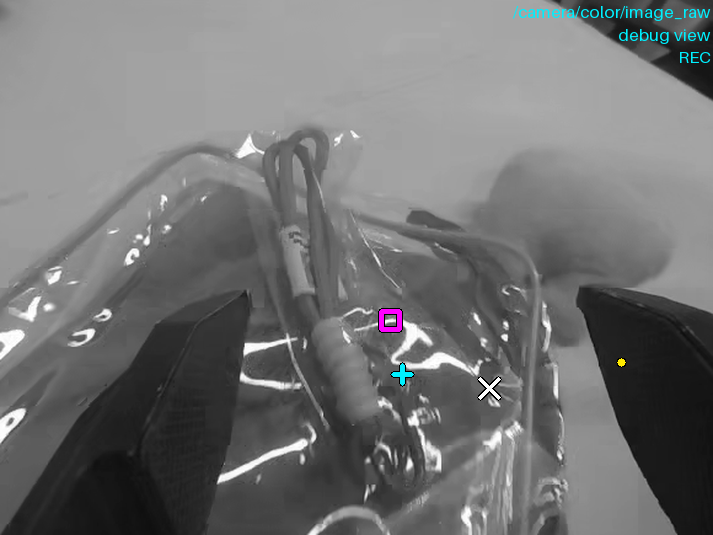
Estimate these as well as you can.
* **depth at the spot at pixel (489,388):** 148 mm
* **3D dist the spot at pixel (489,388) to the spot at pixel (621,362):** 67 mm
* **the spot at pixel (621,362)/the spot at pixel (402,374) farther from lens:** the spot at pixel (402,374)
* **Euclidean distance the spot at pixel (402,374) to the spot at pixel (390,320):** 19 mm
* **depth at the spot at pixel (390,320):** 152 mm
